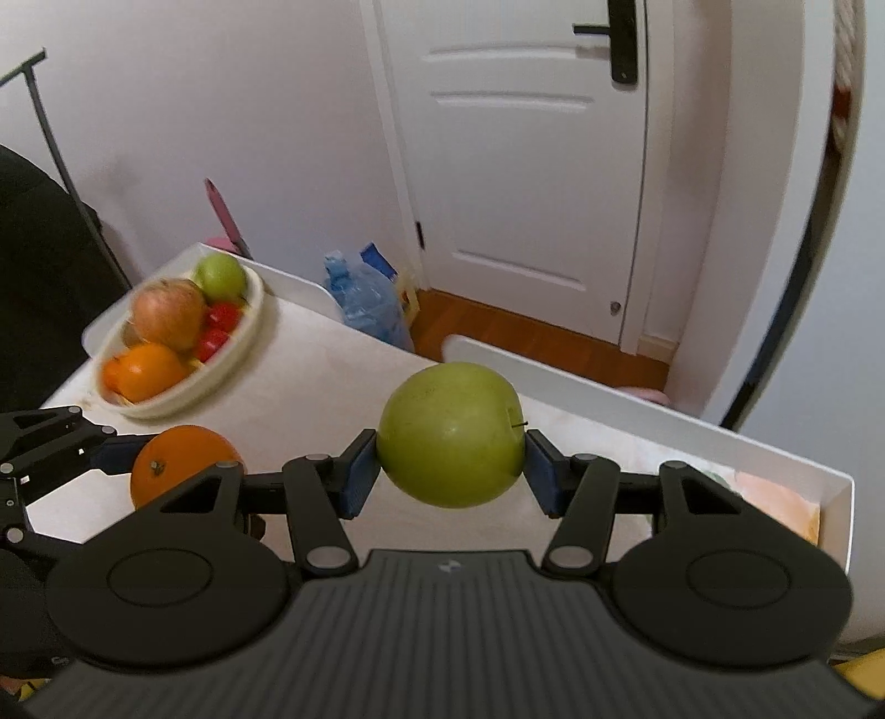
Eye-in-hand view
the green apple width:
0.045 m
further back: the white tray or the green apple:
The white tray
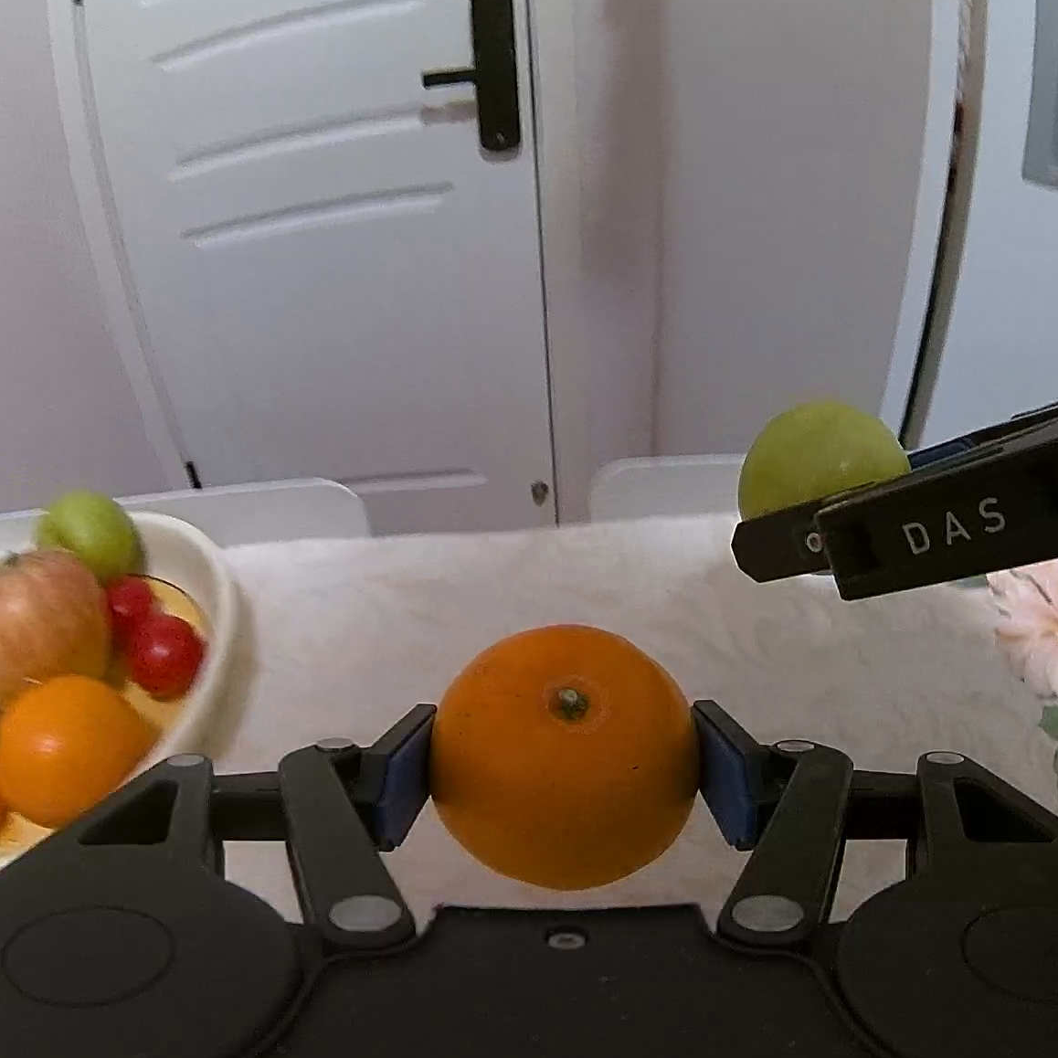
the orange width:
0.051 m
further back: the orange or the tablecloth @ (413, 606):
The tablecloth
